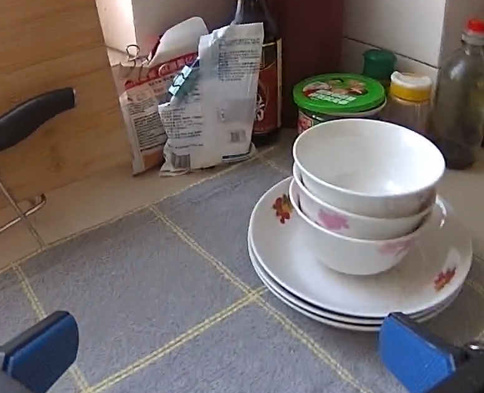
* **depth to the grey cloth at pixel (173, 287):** 36.8 cm.
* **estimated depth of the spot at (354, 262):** 32.0 cm.
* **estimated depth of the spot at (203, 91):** 47.3 cm.
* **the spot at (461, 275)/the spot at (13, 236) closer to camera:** The spot at (461, 275).
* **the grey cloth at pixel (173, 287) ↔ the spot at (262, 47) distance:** 26.9 cm.
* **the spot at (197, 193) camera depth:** 47.4 cm.
